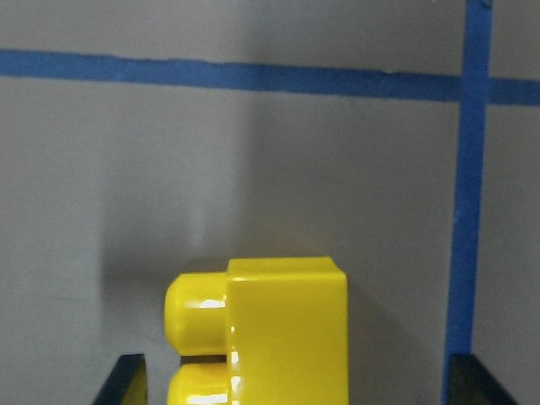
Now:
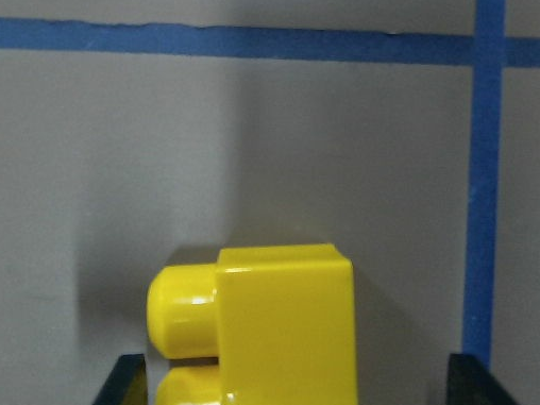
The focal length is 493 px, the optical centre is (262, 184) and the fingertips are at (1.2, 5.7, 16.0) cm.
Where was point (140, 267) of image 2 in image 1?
[158, 272]
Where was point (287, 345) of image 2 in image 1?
[286, 347]
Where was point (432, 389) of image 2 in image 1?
[417, 392]
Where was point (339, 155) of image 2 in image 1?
[338, 178]
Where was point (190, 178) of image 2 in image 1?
[205, 195]
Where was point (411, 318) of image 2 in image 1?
[400, 325]
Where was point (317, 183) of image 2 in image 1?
[318, 202]
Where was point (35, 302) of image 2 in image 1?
[62, 302]
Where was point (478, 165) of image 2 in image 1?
[463, 190]
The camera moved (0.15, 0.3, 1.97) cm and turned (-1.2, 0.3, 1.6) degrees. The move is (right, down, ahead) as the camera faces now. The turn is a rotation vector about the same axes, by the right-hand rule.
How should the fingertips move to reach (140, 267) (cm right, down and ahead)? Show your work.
Match in image 1: (158, 272)
Lens distortion: small
Without the rotation = (158, 272) rotated by (1.2, -0.3, -1.6) degrees = (158, 264)
Disparity in x = 158 - 140 = 18 px
Pixels from centre = 158 - 262 = -104 px
Depth = (focal length × move right - pixels from centre × move ahead) / disparity = (493 × 0.15 - (-104) × 1.97) / 18 = (73.95 - (-204.88)) / 18 = 278.83 / 18 = 15.5 cm
Right of the camera = (x - centre x) × depth / focal length = (140 - 262) × 15.5 / 493 = -3.8 cm
Down from the camera = (y - centre y) × depth / focal length = (267 - 184) × 15.5 / 493 = 2.6 cm
Offset = (right, down, depth) - fingertips = (-3.8, 2.6, 15.5) - (1.2, 5.7, 16.0) = (-5.0, -3.1, -0.5) cm
Would the fingertips close on that exact spot? no
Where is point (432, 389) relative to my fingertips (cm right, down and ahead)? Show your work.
Match in image 1: (417, 392)
Lens distortion: small
Without the rotation = (417, 392) rotated by (1.2, -0.3, -1.6) degrees = (418, 375)
Disparity in x = 418 - 432 = -14 px
Pixels from centre = 418 - 262 = 156 px
Depth = (focal length × move right - pixels from centre × move ahead) / disparity = (493 × 0.15 - 156 × 1.97) / (-14) = (73.95 - 307.32) / (-14) = -233.37 / (-14) = 16.7 cm
Right of the camera = (x - centre x) × depth / focal length = (432 - 262) × 16.7 / 493 = 5.8 cm
Down from the camera = (y - centre y) × depth / focal length = (389 - 184) × 16.7 / 493 = 6.9 cm
Offset = (right, down, depth) - fingertips = (5.8, 6.9, 16.7) - (1.2, 5.7, 16.0) = (4.6, 1.2, 0.7) cm
Would the fingertips close on that exact spot? maybe
